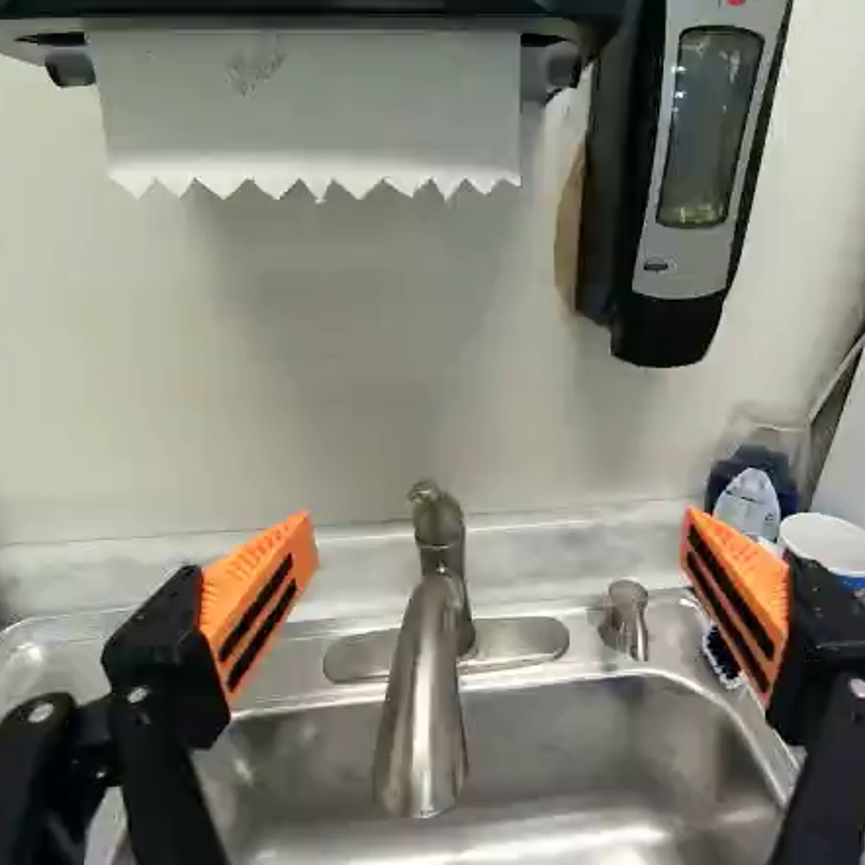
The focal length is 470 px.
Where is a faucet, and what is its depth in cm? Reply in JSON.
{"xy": [421, 742], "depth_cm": 24.0}
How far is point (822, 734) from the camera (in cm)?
9.4
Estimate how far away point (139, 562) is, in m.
0.509
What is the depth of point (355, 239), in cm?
41.3
